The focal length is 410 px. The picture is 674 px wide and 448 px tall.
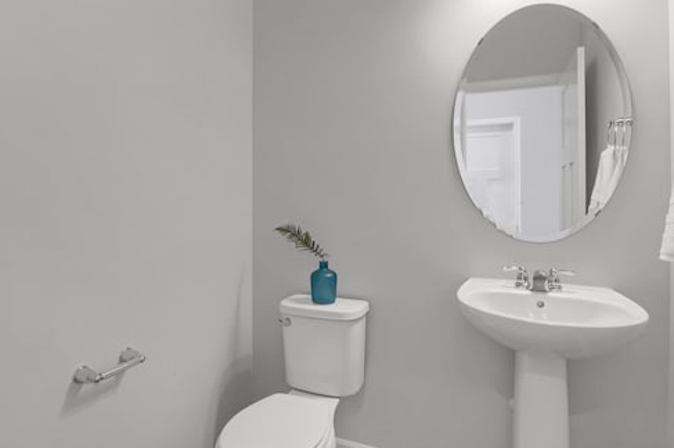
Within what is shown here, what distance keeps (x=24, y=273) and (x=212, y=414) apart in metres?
1.04

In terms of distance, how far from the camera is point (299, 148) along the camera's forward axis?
1.92 meters

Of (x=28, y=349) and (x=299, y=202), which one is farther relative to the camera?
(x=299, y=202)

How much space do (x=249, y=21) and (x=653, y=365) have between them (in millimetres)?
2211

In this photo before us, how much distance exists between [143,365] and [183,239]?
464 mm

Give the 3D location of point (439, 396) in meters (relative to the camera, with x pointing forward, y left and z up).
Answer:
(1.73, -0.43, -0.72)

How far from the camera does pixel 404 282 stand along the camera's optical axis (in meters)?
1.77

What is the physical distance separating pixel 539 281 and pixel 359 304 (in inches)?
27.8

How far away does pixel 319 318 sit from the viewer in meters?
1.70

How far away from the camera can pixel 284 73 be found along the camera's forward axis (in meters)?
1.93

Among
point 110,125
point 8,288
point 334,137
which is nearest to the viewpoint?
point 8,288

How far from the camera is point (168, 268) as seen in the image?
1.53 meters

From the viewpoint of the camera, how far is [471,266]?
1.65 metres

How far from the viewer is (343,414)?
6.27ft

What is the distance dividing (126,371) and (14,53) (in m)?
1.01

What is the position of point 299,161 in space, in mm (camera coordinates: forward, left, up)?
(1924, 179, 305)

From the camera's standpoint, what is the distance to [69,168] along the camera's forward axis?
1.17m

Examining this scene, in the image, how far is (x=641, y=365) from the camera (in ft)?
4.79

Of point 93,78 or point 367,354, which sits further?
point 367,354

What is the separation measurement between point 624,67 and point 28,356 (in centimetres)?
209

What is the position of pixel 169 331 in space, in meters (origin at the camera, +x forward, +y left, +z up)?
(1.55, 0.63, -0.40)

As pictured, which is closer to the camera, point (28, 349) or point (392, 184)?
point (28, 349)

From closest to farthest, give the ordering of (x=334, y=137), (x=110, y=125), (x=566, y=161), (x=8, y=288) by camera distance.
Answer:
(x=8, y=288), (x=110, y=125), (x=566, y=161), (x=334, y=137)
